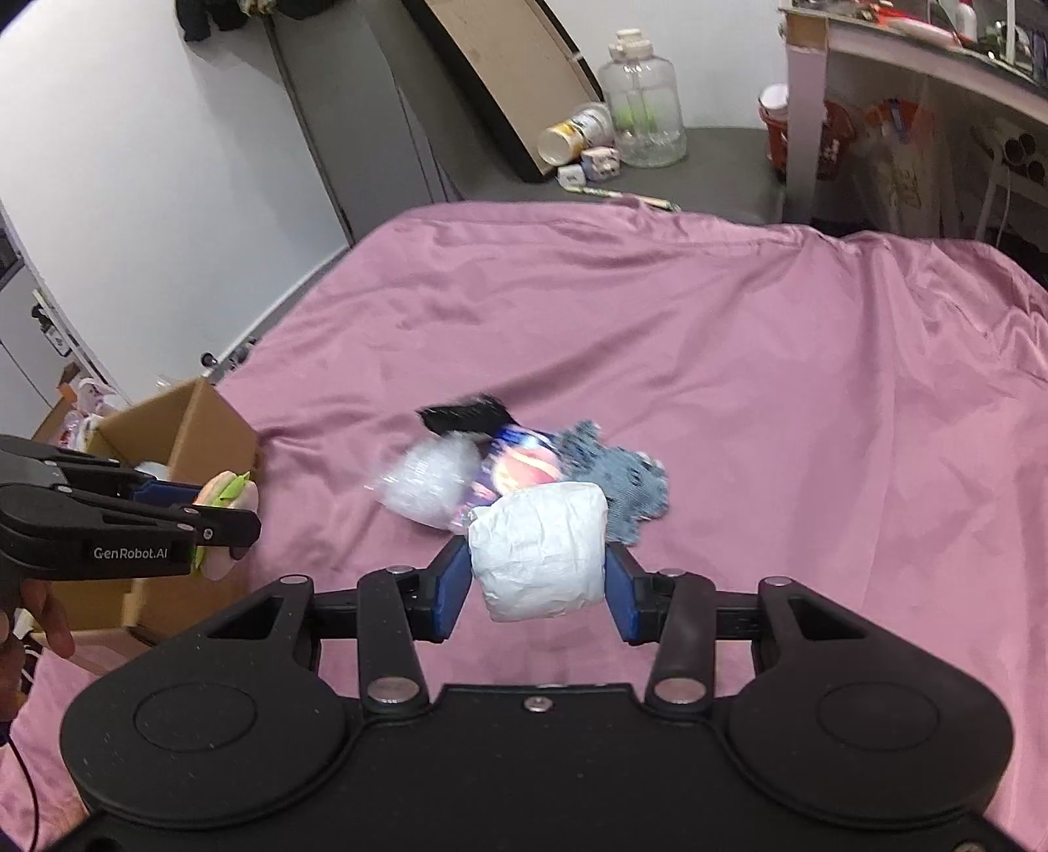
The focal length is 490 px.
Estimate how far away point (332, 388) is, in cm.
40.5
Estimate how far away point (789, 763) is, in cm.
4.0
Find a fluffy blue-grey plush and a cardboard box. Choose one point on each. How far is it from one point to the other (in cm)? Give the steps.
Fluffy blue-grey plush: pixel (635, 486), depth ≈ 26.1 cm
Cardboard box: pixel (187, 430), depth ≈ 27.2 cm
Difference in the image plane ≈ 29.4 cm
Depth difference = 27.2 - 26.1 = 1.1 cm
Total distance = √(difference in the image plane² + depth difference²) = √(29.4² + 1.1²) = 29.4 cm
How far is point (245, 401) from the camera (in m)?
0.426
